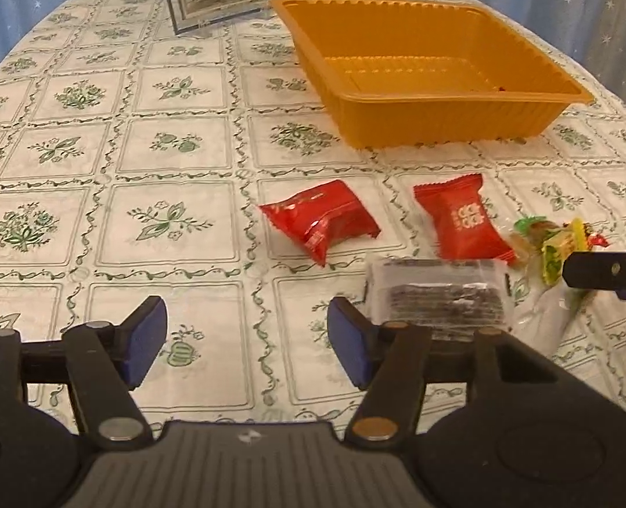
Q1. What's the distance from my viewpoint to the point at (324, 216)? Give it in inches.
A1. 9.0

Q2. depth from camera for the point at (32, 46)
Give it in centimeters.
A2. 41.7

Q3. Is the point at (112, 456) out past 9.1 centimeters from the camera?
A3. no

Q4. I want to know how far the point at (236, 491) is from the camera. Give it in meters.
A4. 0.051

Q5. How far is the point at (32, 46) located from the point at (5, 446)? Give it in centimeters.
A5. 56.1

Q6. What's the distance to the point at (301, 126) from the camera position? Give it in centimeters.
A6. 34.4

